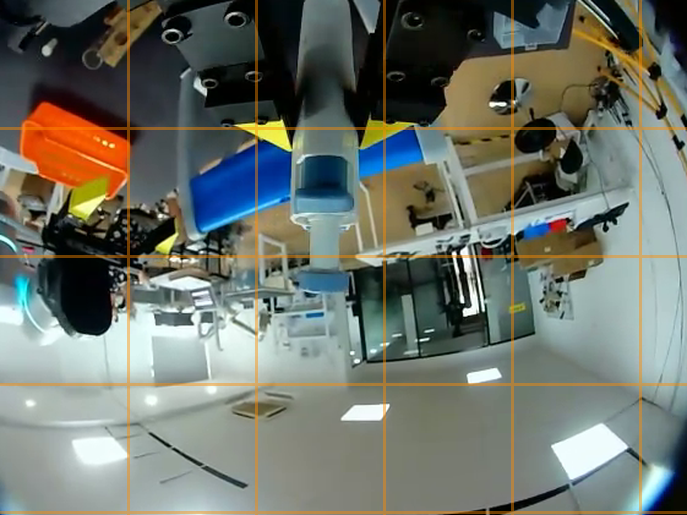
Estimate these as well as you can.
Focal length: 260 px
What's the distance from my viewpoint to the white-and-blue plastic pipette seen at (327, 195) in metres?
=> 0.09m
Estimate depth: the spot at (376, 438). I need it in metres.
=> 2.45m
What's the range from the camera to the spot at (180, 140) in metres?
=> 0.27m
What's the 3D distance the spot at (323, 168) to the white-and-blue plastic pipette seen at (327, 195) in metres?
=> 0.01m
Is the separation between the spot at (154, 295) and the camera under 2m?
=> No
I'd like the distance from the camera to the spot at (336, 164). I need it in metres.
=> 0.09m
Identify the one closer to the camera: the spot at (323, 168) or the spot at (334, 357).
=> The spot at (323, 168)
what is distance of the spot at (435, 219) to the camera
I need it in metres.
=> 3.01m
